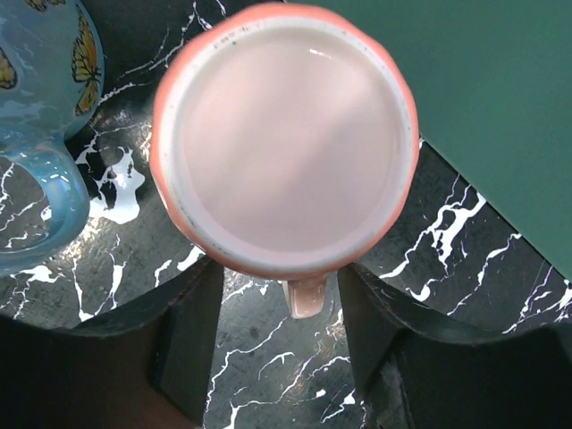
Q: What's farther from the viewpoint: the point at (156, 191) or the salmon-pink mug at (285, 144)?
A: the point at (156, 191)
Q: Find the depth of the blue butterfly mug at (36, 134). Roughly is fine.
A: 5 inches
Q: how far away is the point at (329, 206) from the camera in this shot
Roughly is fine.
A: 4 inches
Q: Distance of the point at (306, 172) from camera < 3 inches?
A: no
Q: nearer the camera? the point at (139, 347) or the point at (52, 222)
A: the point at (139, 347)
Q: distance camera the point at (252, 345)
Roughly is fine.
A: 8 inches
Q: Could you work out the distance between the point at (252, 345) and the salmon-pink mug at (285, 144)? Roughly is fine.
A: 6 inches
